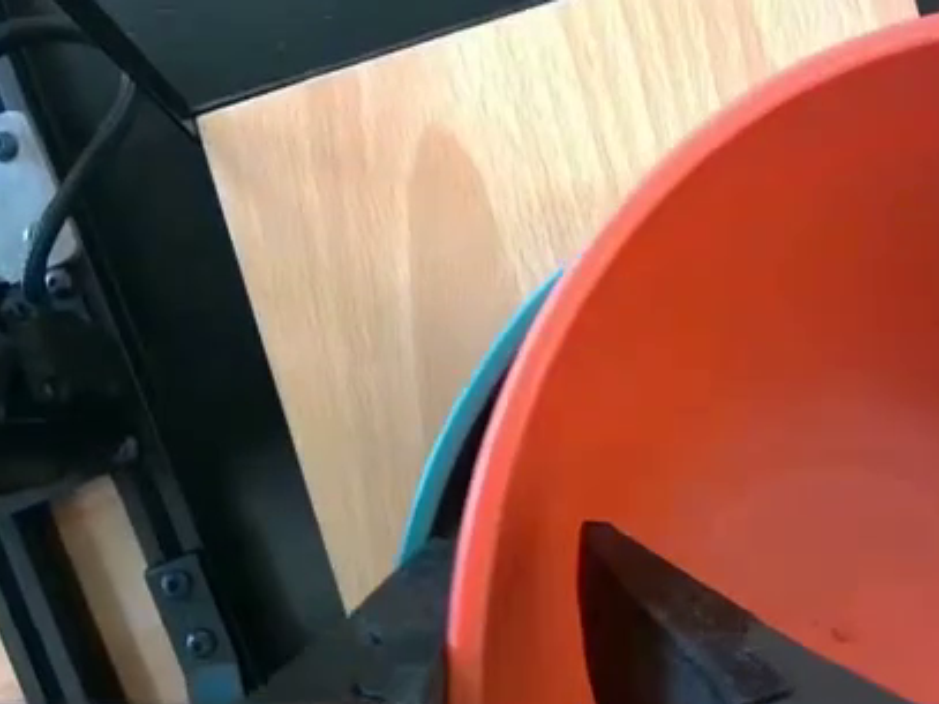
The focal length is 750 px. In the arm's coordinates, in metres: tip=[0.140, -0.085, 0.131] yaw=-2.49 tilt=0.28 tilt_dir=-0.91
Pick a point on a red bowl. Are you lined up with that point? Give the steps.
Red bowl: at (868, 347)
Where the gripper would land: (498, 469)
Gap right in the image ≈ 0.059 m
Gap up in the image ≈ 0.030 m
Image right, in the arm's axes = (cos(yaw), sin(yaw)) = (cos(-2.49), sin(-2.49)) = (-0.795, -0.606)
Image up, in the arm's axes = (-sin(yaw), cos(yaw)) = (0.606, -0.795)
Move = gap right × image right + gap up × image up = 0.059 × (-0.795, -0.606) + 0.030 × (0.606, -0.795) = (-0.029, -0.060) m
Goal = tip + move = (0.140, -0.085) + (-0.029, -0.060) = (0.111, -0.145) m
Distance to move = √((-0.029)² + (-0.060)²) = 0.067 m
Lined up (within 0.02 m)? 0.067 ≥ 0.02, so no
